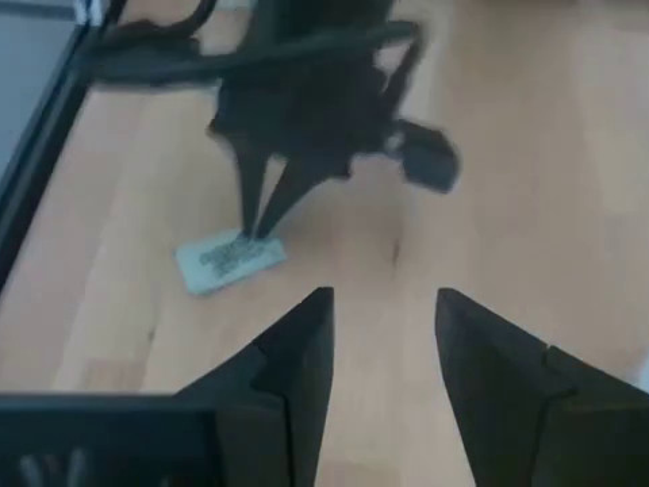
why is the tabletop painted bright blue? it isn't, it's light wood
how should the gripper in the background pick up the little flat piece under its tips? pinch it gently by its sides
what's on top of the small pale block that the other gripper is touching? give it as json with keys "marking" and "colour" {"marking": "printed text or design", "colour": "dark"}
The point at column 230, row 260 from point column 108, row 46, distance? I'd say 5.1 in.
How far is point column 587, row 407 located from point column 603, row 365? 9.2 in or so.
